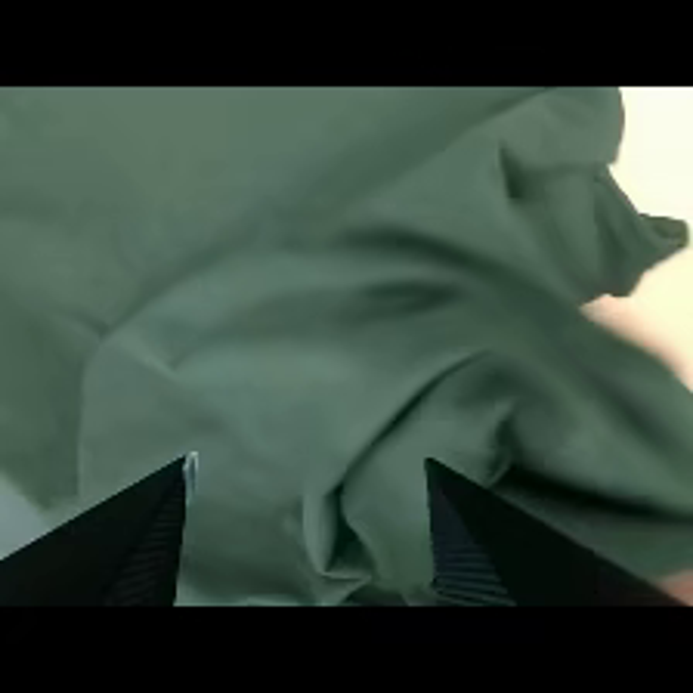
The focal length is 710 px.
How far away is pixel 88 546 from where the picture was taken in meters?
0.147

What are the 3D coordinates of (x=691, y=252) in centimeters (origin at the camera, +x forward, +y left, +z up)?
(22.7, -12.4, 4.2)

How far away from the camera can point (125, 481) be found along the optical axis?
0.276 metres

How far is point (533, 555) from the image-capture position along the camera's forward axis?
145 millimetres

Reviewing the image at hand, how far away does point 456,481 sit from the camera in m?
0.190

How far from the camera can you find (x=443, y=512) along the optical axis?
0.584 feet

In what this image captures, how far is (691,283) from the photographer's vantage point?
0.224 metres

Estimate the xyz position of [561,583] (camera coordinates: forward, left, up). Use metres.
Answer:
(0.133, -0.049, -0.037)

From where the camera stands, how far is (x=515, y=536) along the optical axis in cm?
15.4

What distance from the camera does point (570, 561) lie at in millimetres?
141

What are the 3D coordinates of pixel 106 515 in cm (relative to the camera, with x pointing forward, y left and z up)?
(16.2, 4.4, -3.0)

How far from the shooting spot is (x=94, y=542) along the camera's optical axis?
0.488ft
